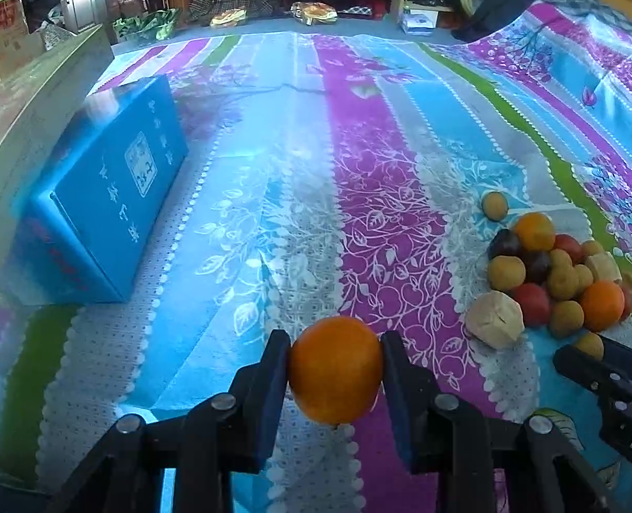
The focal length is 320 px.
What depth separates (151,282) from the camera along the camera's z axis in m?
0.17

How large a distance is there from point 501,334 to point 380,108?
28.9cm

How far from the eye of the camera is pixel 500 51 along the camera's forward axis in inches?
23.55

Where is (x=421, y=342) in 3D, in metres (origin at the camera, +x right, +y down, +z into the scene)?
(0.056, 0.046, 0.160)

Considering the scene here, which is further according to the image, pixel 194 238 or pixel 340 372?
pixel 194 238

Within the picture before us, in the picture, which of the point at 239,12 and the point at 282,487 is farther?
the point at 239,12

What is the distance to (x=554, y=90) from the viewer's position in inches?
18.98

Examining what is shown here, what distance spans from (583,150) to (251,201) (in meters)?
0.46

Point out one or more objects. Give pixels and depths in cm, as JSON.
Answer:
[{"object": "bed sheet", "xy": [242, 257], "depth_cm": 18.2}, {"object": "blue box", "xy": [112, 190], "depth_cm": 15.2}]

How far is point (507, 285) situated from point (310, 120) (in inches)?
9.55

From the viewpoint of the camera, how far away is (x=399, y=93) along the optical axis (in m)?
0.38

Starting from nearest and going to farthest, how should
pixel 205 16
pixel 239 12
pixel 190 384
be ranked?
pixel 190 384 < pixel 239 12 < pixel 205 16

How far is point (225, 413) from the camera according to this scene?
0.237 feet

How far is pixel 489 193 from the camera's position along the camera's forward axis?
23.3 cm

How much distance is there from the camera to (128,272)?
16.9 centimetres

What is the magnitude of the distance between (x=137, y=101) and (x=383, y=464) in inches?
10.13

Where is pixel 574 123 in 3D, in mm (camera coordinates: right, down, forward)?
(454, -243, 389)

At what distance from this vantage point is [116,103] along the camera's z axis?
0.17 meters
